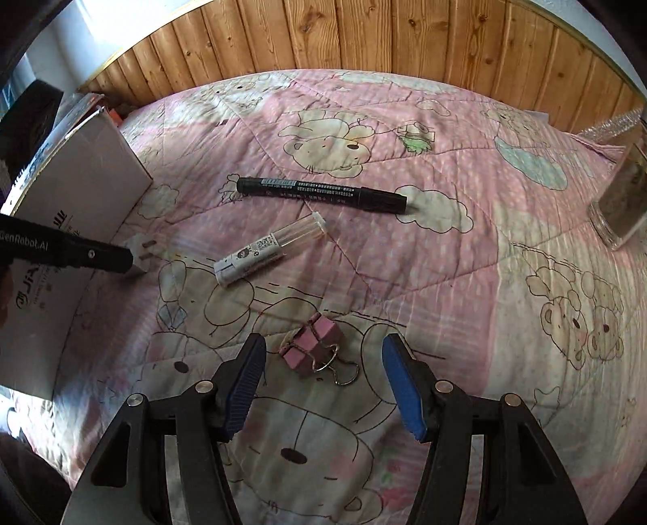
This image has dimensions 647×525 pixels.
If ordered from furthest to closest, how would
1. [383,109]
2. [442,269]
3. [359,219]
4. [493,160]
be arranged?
[383,109], [493,160], [359,219], [442,269]

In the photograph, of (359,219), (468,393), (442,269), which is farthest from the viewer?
(359,219)

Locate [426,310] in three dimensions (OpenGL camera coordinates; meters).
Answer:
(0.060, -0.021, -0.134)

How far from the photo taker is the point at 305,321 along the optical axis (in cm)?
13.9

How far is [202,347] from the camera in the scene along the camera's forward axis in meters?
0.138

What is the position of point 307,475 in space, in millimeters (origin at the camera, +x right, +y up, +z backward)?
(-9, -106, -99)

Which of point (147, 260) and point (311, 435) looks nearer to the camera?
point (311, 435)

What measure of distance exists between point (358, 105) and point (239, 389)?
309 mm

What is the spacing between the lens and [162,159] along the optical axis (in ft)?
0.837

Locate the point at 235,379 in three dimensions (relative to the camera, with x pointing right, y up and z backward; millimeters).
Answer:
(-32, -38, -81)

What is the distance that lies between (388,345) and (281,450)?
8.0cm

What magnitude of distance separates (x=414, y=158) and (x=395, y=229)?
0.283ft

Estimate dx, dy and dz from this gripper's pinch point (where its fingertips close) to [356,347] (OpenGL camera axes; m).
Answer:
(0.016, -0.003, 0.000)

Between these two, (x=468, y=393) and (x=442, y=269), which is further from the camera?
(x=442, y=269)

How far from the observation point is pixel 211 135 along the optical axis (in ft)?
0.848

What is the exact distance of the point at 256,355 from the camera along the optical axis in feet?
0.345

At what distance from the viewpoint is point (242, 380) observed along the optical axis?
8.4cm

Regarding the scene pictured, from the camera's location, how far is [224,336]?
0.139 meters

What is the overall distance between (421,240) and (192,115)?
0.402 metres

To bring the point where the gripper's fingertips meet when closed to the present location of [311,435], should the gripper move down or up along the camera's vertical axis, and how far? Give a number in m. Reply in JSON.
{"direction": "down", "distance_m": 0.047}

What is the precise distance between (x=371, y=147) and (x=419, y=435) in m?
0.222

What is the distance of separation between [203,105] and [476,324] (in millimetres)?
485

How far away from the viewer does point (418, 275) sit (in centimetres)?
14.4

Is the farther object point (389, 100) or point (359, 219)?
point (389, 100)

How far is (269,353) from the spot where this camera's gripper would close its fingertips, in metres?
0.033

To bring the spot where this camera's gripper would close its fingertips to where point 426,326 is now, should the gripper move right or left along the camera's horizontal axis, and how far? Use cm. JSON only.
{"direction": "right", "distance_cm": 5.7}

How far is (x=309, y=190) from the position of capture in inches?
6.83
